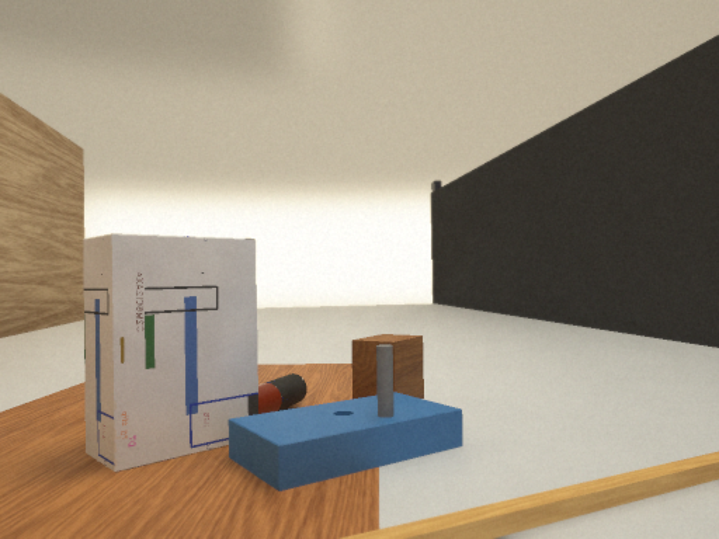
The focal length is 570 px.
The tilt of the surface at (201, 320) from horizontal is 90 deg.
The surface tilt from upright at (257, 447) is 0 deg.
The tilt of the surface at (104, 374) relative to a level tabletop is 90 deg.
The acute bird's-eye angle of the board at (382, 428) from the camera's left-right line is 34 deg.
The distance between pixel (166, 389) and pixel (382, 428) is 109 millimeters.
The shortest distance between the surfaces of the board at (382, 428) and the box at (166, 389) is 18 millimeters.
